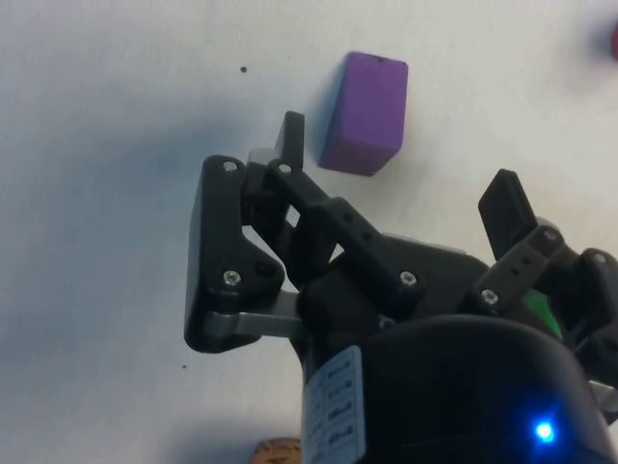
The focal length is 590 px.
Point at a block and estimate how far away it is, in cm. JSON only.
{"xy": [364, 113], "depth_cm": 25.6}
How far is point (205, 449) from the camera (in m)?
0.401
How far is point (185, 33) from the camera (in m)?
0.252
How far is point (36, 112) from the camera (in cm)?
26.4
